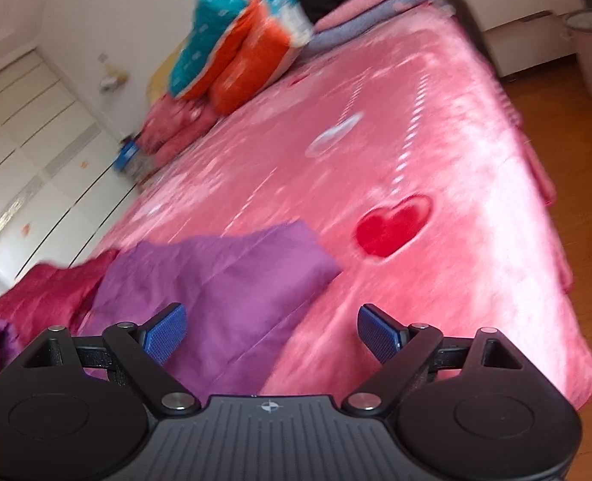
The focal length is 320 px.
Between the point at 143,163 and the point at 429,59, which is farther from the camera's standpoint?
the point at 143,163

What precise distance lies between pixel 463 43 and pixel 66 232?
2.54m

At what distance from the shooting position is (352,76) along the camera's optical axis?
1.862ft

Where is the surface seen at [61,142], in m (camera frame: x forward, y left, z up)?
(1.987, 1.901, 0.806)

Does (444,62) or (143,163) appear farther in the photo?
(143,163)

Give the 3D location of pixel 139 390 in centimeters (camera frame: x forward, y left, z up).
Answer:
(6.1, 3.5, -3.4)

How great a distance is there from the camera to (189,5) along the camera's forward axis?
1351 millimetres

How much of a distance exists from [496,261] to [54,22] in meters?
3.00

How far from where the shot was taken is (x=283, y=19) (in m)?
0.91

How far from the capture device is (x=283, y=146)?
1.619 feet

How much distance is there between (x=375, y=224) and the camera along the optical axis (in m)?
0.22

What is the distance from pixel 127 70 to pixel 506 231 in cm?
241.6

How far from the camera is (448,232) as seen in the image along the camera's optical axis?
172 mm

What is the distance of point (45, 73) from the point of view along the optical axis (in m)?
1.88

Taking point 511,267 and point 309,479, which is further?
point 511,267

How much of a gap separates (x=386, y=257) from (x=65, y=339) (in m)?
0.17

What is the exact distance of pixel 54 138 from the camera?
1945 millimetres

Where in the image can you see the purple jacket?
(222, 286)
